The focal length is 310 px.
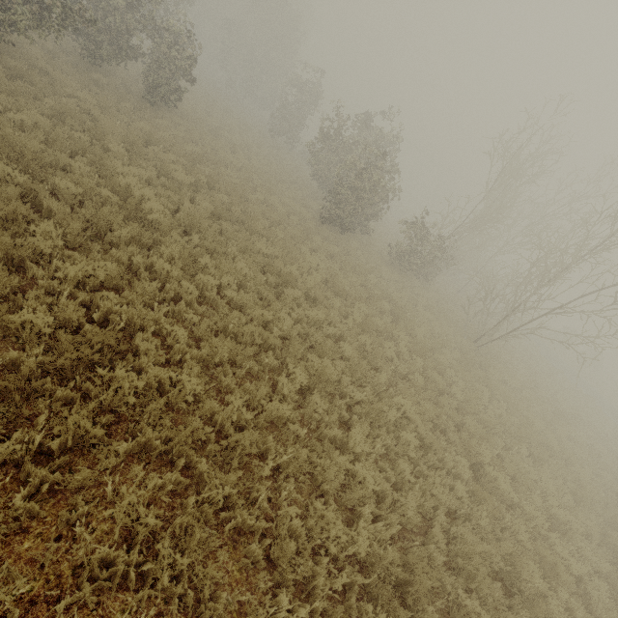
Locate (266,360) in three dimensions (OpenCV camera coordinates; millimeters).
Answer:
(-931, 1119, 6691)

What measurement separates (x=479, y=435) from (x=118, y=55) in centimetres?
2175

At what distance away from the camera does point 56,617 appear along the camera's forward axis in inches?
109

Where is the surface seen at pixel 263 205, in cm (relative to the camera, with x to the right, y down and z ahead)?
(-216, -490, 1458)

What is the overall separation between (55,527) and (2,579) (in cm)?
49

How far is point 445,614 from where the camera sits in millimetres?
5016

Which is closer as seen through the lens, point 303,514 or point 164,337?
point 303,514

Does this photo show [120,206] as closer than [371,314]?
Yes

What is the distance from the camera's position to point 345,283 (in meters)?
12.4

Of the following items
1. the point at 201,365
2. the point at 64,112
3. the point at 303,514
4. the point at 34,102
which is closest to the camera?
the point at 303,514

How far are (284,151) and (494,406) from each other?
29.6 meters

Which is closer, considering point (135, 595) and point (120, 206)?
point (135, 595)

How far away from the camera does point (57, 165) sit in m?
7.81

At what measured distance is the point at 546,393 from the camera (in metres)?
18.6

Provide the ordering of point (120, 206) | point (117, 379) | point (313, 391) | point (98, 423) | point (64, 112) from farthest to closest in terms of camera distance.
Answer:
point (64, 112) > point (120, 206) > point (313, 391) > point (117, 379) > point (98, 423)

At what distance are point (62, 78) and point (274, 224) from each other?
360 inches

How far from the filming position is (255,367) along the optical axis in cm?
641

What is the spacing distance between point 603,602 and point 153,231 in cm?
1369

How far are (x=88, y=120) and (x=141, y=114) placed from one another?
474cm

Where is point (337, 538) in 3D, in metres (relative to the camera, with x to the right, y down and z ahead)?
(0.43, 3.47, 4.68)

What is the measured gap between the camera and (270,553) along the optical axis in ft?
13.1

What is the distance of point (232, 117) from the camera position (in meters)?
28.1

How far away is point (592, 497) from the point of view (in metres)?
10.6
